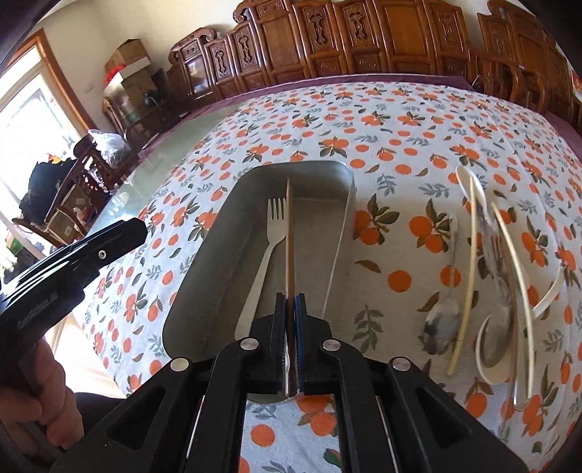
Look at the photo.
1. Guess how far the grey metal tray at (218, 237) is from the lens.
around 8 in
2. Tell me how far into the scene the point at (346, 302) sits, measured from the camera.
around 7 in
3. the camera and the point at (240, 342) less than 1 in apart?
no
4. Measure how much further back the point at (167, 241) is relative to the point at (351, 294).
around 5 in
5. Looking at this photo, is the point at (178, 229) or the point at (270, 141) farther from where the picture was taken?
the point at (270, 141)
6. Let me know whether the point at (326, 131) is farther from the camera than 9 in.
yes
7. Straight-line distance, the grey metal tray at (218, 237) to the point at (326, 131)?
around 11 in
